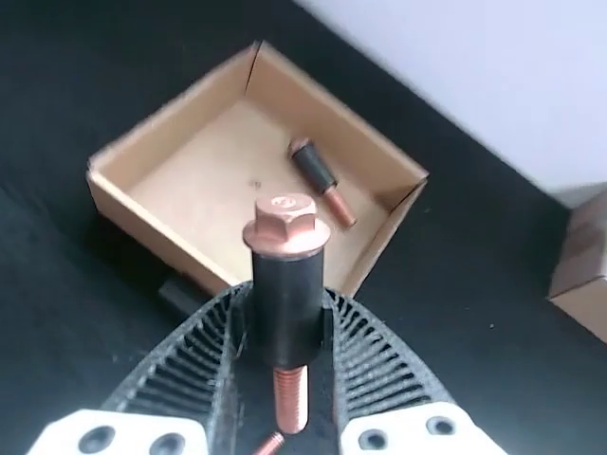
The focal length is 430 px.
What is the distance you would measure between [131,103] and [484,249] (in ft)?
0.959

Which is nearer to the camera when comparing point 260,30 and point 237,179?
point 237,179

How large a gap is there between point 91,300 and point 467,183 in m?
0.307

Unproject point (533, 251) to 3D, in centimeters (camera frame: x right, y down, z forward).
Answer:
(19.7, 2.6, 36.4)

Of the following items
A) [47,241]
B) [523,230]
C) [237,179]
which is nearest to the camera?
[47,241]

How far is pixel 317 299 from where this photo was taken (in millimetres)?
113

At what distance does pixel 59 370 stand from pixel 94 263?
60 mm

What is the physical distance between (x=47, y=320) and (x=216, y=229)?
10.5 cm

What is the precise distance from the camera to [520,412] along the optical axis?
0.961ft

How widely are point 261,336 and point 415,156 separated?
11.46 inches

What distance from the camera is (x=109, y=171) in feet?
0.773

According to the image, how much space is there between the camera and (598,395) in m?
0.318

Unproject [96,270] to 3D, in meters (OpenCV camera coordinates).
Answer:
(-0.118, 0.029, 0.252)

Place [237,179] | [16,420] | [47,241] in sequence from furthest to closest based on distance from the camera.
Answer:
[237,179]
[47,241]
[16,420]

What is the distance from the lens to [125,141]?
0.780ft

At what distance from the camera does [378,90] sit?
15.65 inches

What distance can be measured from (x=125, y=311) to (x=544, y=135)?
355 millimetres

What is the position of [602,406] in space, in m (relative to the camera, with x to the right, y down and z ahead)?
(0.224, 0.137, 0.315)

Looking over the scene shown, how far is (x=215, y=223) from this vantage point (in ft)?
0.915

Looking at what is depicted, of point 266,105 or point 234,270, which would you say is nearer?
point 234,270

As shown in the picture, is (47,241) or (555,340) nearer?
(47,241)

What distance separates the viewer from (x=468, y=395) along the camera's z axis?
287 millimetres

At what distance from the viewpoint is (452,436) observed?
0.242 ft
